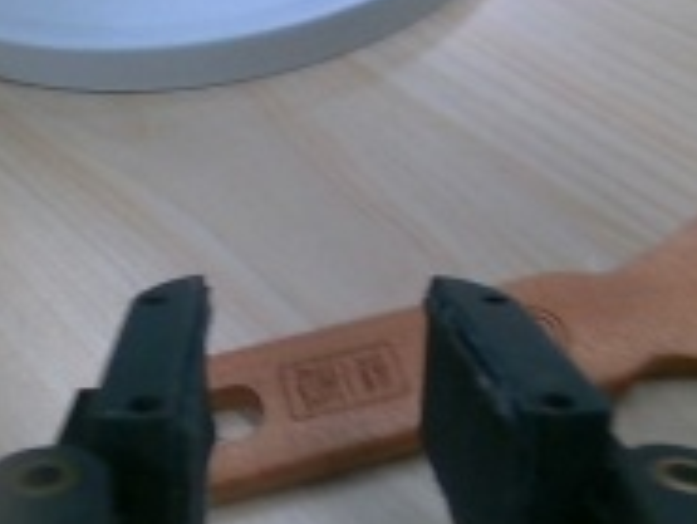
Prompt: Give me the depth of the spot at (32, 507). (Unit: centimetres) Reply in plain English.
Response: Looks like 6.3 cm.

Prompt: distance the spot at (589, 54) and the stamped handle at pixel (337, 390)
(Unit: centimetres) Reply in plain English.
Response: ~11.1 cm

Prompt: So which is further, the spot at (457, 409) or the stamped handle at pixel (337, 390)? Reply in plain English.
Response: The stamped handle at pixel (337, 390) is further away.

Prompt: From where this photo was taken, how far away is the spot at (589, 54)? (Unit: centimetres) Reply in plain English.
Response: Looks like 20.1 cm.

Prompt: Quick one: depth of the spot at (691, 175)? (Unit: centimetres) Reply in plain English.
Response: It's about 17.7 cm away.

